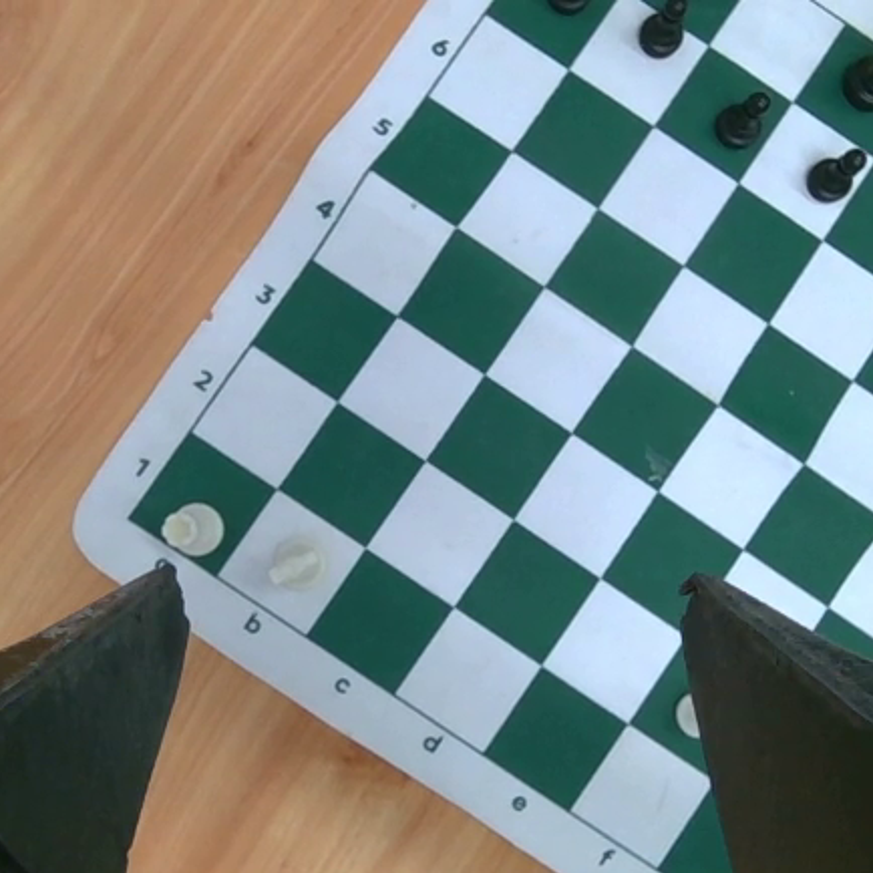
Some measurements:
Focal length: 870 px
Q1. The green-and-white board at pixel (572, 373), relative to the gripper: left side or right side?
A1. right

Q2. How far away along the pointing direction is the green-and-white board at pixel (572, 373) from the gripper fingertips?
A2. approximately 14.7cm

